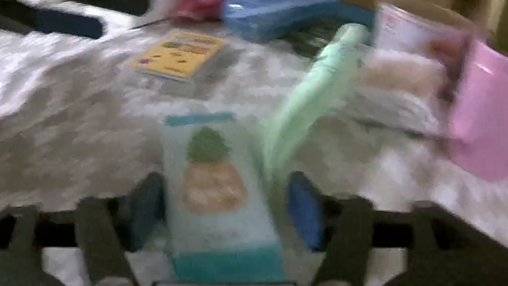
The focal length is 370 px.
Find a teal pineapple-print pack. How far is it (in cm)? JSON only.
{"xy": [223, 238], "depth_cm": 10.7}
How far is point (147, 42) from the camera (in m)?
0.304
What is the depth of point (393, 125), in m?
0.210
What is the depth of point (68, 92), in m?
0.234
